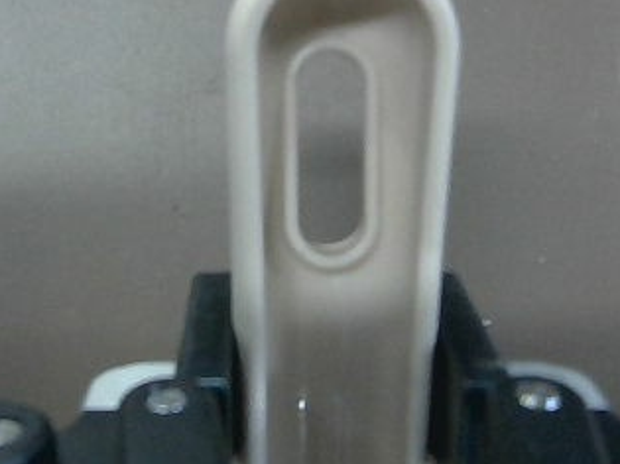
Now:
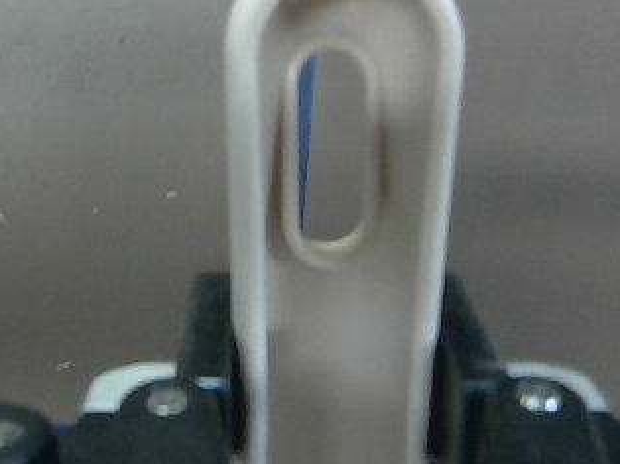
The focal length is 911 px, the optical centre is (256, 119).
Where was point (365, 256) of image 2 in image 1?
moved
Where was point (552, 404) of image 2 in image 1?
on the gripper
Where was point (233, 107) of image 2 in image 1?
moved
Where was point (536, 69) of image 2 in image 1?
out of view
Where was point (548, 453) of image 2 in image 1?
on the gripper
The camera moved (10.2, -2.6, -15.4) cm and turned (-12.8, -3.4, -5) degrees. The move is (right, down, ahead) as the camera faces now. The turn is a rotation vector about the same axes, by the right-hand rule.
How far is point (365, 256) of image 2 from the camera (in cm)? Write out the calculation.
Match in image 1: it moved, so can't triangulate
Depth ≈ 15.7 cm
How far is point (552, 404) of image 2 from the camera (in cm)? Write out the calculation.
Match in image 1: it moves with the camera, so can't triangulate
Depth ≈ 10.8 cm
